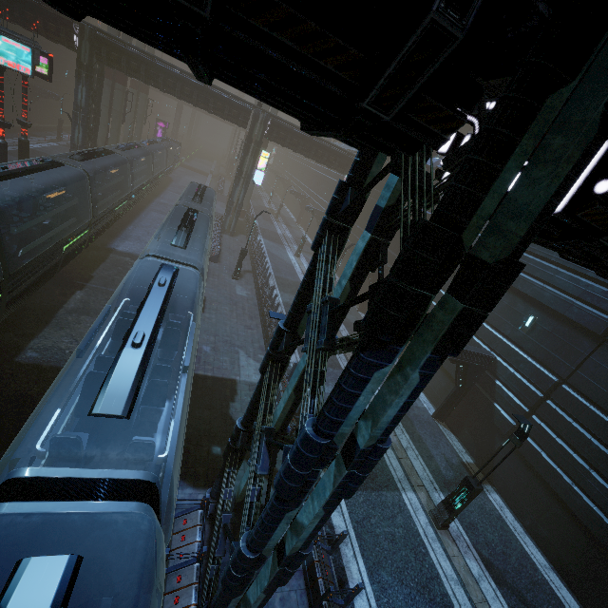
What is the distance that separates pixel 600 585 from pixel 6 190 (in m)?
28.6

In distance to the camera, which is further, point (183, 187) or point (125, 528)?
point (183, 187)

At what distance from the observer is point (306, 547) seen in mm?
5625

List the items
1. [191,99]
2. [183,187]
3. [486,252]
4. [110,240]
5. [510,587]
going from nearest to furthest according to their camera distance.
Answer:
[486,252] < [510,587] < [110,240] < [191,99] < [183,187]

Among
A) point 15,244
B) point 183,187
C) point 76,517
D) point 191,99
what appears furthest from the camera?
point 183,187

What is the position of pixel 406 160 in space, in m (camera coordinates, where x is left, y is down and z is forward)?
(-1.29, -1.82, 3.84)

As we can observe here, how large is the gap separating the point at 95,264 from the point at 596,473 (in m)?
27.5

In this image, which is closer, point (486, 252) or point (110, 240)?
point (486, 252)

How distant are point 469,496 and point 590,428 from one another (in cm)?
575

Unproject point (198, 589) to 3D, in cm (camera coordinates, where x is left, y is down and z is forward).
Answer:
(239, 644, 686)

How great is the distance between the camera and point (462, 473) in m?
14.6

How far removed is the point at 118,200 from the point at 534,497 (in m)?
30.0

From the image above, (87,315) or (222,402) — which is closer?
(222,402)

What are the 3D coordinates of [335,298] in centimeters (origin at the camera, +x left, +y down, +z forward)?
(-50, -8, 476)

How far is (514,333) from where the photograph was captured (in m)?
15.5

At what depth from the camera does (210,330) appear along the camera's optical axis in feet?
54.7

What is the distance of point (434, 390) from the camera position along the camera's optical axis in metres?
19.2

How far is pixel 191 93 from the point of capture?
83.2 feet

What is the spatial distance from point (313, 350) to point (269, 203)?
58493 mm

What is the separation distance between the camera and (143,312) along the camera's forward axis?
7.29 meters

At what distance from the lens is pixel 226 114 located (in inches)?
1047

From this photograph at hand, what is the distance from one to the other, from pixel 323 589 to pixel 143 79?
3320cm

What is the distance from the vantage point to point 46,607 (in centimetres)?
296
